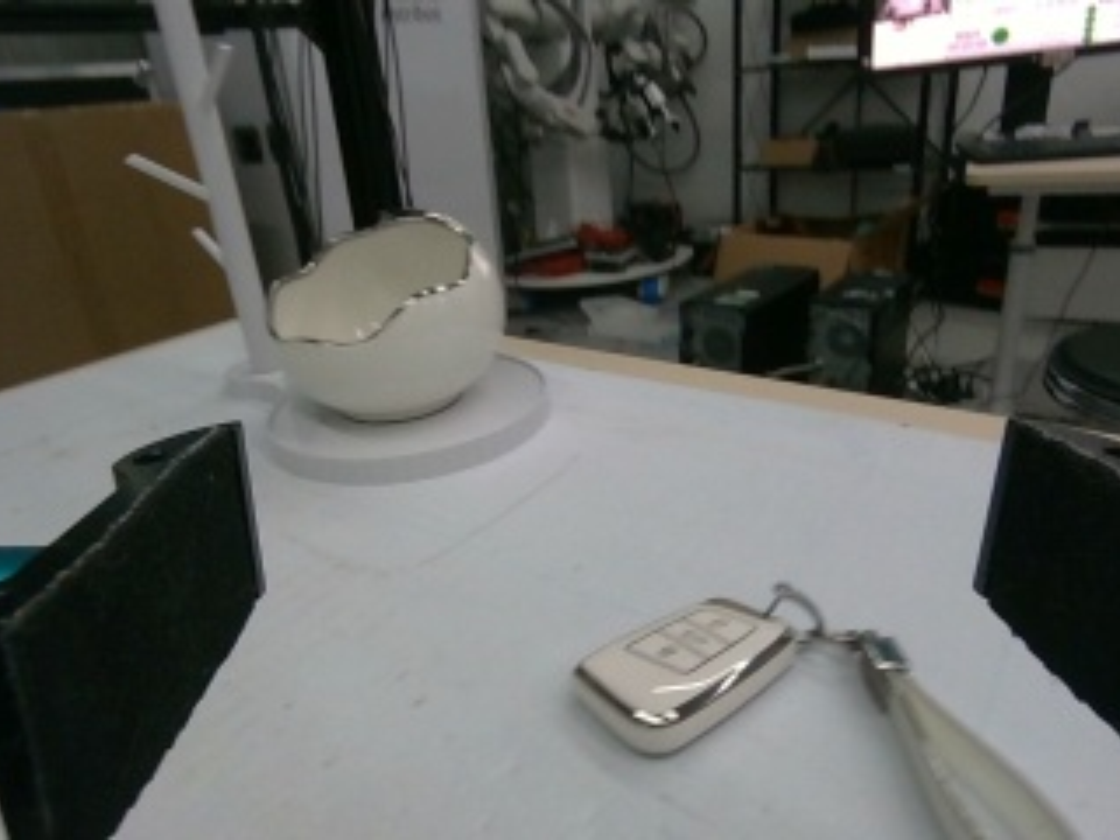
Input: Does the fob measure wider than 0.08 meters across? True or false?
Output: false
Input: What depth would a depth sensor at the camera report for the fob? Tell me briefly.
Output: Roughly 0.226 meters.
